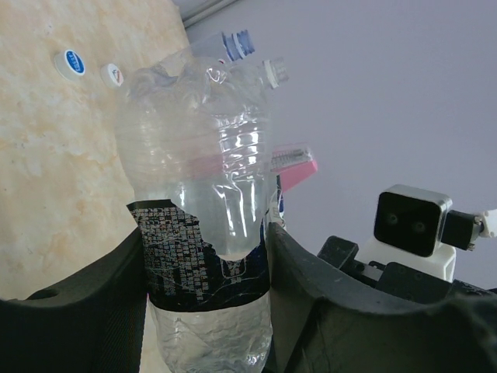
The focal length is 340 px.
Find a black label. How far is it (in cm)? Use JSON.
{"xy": [199, 283], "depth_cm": 11.4}
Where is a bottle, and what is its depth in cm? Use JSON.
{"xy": [192, 126], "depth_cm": 11.4}
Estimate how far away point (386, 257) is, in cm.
24.1
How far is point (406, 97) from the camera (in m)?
0.714
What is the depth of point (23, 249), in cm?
24.8
